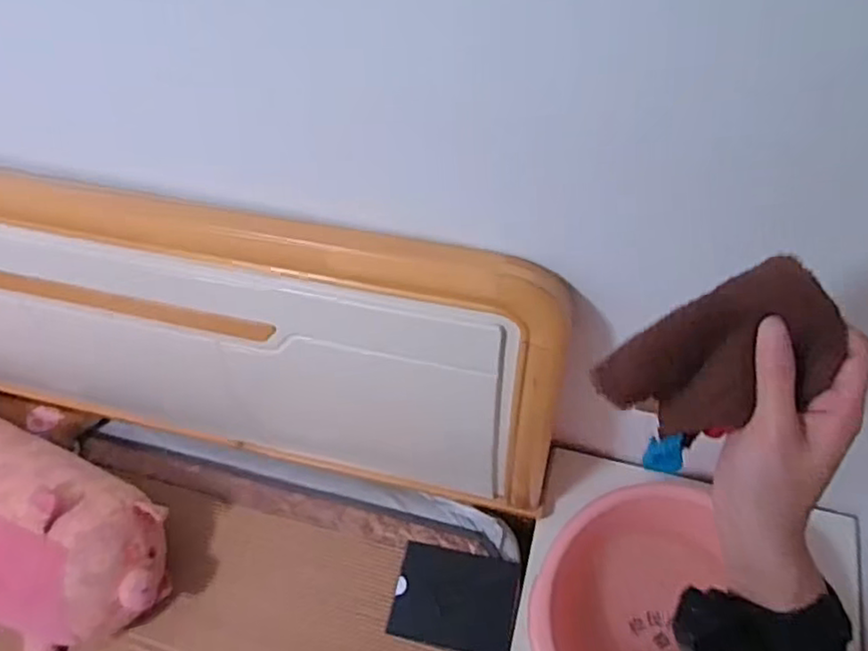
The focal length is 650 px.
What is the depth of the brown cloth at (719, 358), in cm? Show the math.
Opposite edges: (617, 409), (824, 290)
Physical span ≈ 13.6 cm
Apparent span = √((824 - 617)² + (409 - 290)²) = 239 px
Distance = focal length × physical span / apparent span = 650 × 13.6 / 239 = 37.0 cm
